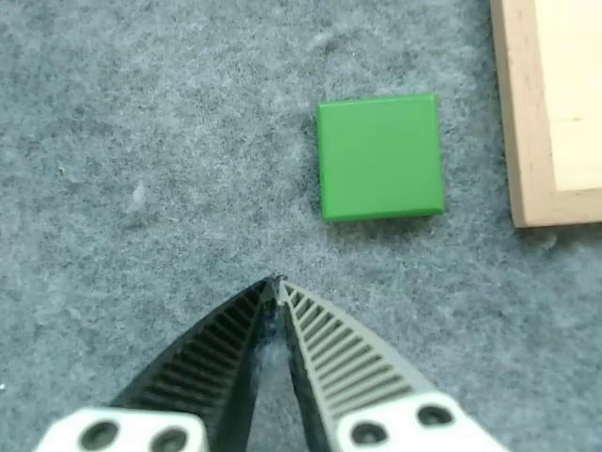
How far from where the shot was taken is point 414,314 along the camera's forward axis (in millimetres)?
127

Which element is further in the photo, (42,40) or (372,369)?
(42,40)

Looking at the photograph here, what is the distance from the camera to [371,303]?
12.9 centimetres

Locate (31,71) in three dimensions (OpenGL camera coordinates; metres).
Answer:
(-0.092, 0.053, -0.145)

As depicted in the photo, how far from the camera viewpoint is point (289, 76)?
135 mm

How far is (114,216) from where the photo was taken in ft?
0.46

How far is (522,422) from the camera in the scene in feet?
0.40

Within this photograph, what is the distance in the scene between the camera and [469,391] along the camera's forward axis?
12.4cm

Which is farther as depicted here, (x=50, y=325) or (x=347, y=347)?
(x=50, y=325)

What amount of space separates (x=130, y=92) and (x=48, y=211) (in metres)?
0.05

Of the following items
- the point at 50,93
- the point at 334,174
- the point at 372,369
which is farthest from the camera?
the point at 50,93

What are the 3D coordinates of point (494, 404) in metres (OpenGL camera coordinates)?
(0.056, -0.051, -0.123)

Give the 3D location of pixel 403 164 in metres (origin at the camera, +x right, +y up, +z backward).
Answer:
(0.029, 0.018, -0.121)

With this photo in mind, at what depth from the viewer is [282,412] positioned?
130 millimetres

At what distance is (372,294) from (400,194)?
0.103 feet

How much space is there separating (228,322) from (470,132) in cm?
9.0

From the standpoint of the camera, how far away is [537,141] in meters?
0.12

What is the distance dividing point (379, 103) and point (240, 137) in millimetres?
45

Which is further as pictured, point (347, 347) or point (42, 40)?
point (42, 40)

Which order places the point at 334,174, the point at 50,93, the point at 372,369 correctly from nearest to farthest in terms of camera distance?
the point at 372,369 < the point at 334,174 < the point at 50,93

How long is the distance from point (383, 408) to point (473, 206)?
7.5 centimetres

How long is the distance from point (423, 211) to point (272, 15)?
0.08 m

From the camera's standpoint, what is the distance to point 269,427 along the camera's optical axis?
130 mm
